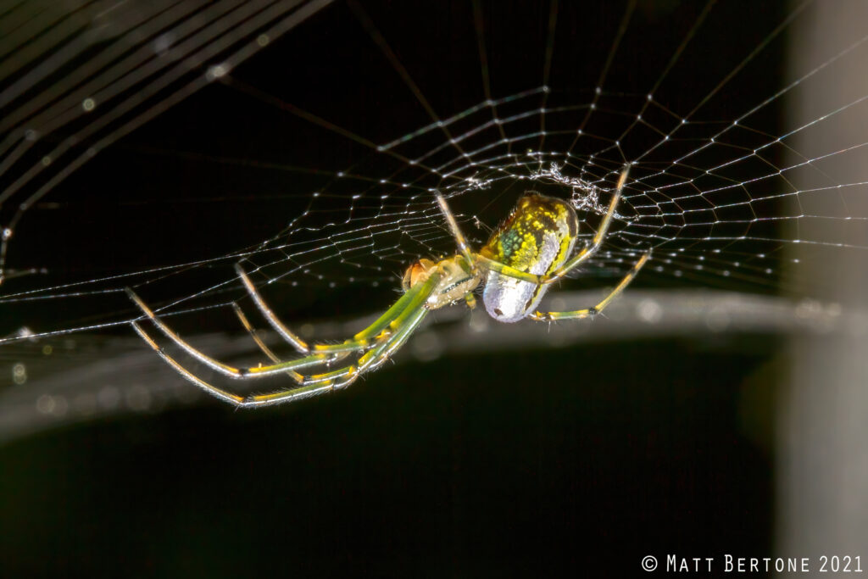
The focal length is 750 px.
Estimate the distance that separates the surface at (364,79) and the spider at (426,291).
approx 1.0 cm

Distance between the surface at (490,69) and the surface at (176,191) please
roughly 1.4 cm

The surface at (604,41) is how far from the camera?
I'd say 3.0 cm.

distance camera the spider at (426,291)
Its depth is about 2.6 cm.

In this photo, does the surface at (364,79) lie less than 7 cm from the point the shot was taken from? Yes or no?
yes

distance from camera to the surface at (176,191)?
3.2 cm or so.

